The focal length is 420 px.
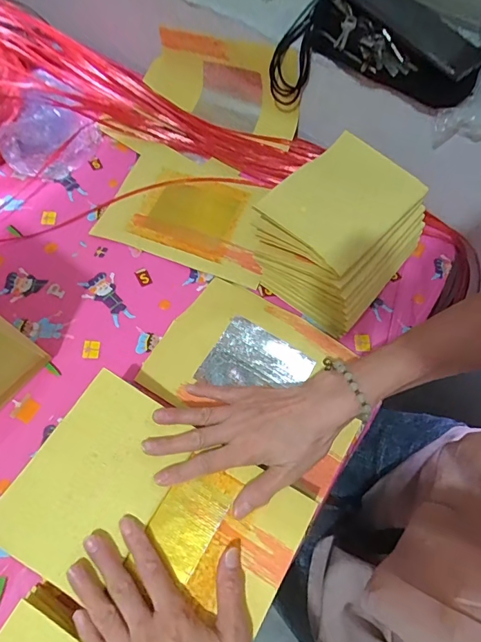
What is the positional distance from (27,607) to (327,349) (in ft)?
1.16

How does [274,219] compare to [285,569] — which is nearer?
[285,569]

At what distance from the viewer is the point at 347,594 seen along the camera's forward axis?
454mm

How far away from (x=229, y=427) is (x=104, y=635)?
6.98 inches

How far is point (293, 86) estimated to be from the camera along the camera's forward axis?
0.56 m

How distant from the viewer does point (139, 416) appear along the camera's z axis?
0.39 meters

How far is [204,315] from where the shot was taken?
49.3cm

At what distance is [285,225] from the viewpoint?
408 mm

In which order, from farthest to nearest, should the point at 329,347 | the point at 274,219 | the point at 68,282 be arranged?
1. the point at 68,282
2. the point at 329,347
3. the point at 274,219

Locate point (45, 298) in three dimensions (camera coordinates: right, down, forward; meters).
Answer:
(-0.237, -0.027, 0.508)

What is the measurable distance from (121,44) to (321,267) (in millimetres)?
596

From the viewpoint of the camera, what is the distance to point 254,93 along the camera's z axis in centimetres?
59.2

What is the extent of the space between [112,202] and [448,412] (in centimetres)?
62.8

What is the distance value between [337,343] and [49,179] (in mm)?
455

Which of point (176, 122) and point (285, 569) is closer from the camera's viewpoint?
point (285, 569)

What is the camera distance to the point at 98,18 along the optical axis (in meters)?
0.70

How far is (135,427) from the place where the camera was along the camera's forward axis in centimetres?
38.4

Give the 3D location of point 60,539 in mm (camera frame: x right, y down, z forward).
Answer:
(-149, 182, 346)

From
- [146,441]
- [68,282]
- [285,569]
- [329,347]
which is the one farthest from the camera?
[68,282]

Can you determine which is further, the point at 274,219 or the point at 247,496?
the point at 274,219

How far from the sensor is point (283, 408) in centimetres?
37.3

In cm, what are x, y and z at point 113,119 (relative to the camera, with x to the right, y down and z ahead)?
(-18.7, -29.7, 61.3)

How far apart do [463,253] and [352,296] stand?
0.763 ft
